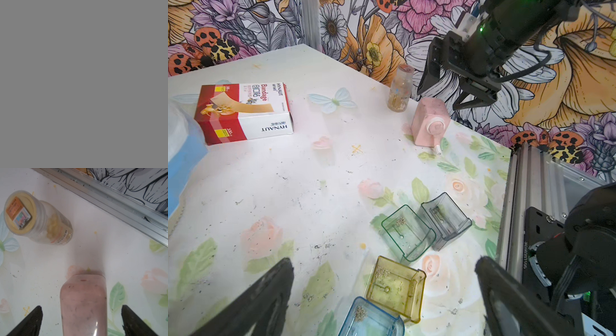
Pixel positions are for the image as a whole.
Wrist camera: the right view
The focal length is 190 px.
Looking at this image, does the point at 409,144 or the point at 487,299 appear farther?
the point at 409,144

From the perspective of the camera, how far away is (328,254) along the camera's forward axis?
0.24 meters

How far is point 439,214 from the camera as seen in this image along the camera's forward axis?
0.31 metres

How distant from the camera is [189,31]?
38.5 centimetres

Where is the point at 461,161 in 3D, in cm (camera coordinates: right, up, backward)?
(15.0, 1.4, -41.1)

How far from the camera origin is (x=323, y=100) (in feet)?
1.45

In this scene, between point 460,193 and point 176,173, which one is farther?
point 460,193

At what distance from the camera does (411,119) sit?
0.47 m

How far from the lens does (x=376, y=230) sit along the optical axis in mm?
277

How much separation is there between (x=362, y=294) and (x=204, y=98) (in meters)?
0.38

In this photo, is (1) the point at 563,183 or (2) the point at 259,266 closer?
(2) the point at 259,266

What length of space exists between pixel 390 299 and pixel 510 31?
0.33 meters

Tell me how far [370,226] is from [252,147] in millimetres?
243

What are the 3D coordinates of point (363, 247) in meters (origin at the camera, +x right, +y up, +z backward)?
(-0.039, -0.101, -0.260)

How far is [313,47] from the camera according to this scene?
2.111ft

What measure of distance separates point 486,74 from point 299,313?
1.234ft

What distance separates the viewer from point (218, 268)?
21.2 centimetres
